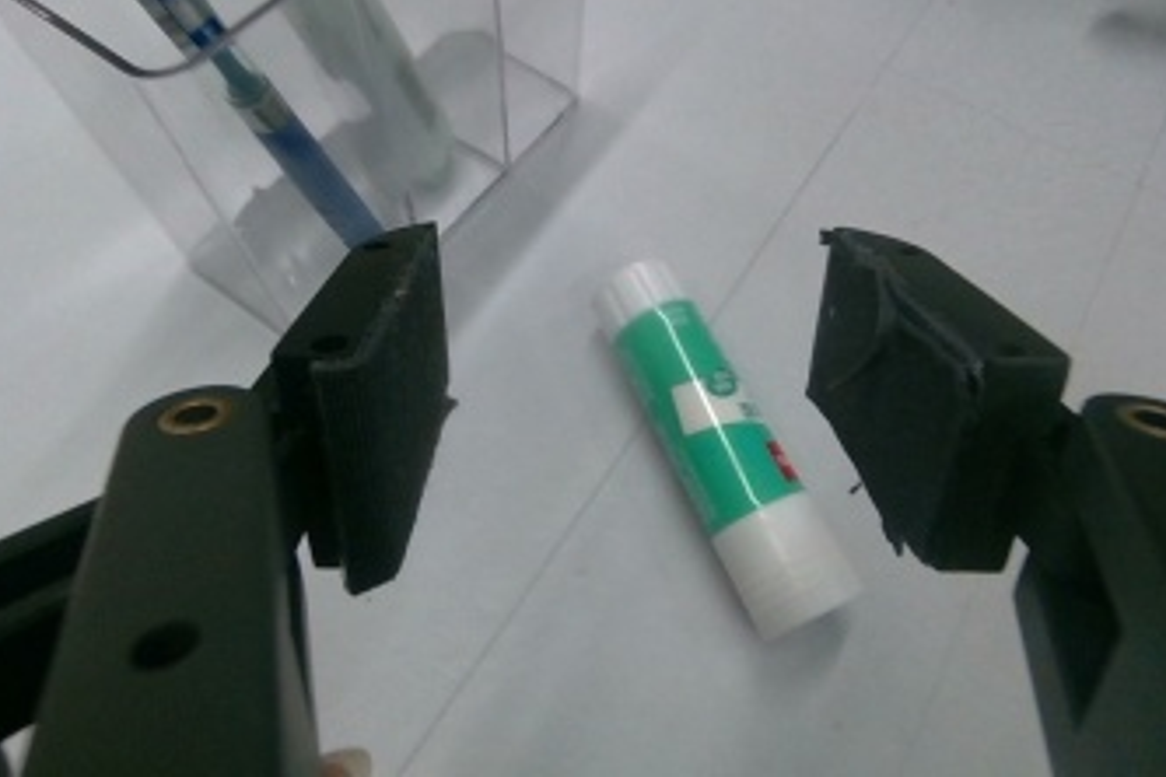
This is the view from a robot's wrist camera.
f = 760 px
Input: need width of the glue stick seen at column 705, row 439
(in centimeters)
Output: 2.4 cm
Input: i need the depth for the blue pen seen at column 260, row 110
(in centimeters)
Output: 14.1 cm
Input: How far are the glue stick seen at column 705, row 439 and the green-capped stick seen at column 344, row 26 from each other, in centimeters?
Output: 11.7 cm
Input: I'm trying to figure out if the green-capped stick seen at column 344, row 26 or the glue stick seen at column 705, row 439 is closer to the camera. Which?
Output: the green-capped stick
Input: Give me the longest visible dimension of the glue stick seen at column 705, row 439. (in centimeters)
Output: 9.4 cm
